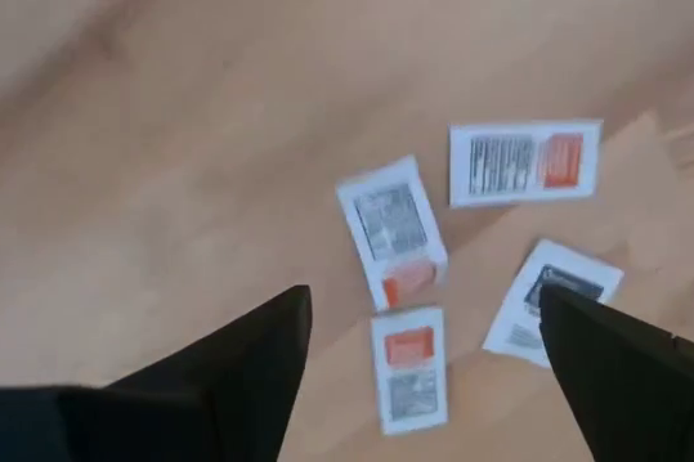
[request] Which way does the orange-printed packet at column 408, row 332 slide in the picture if it's pulled away from the small white orange-banded paper packet at column 518, row 161, left or right?
Options: left | right
[reply] left
[request] If the orange-printed packet at column 408, row 332 shifted slightly right in the frame, would the horizontal distance between the orange-printed packet at column 408, row 332 and the small white orange-banded paper packet at column 518, row 161 shrink?
Options: yes | no
[reply] yes
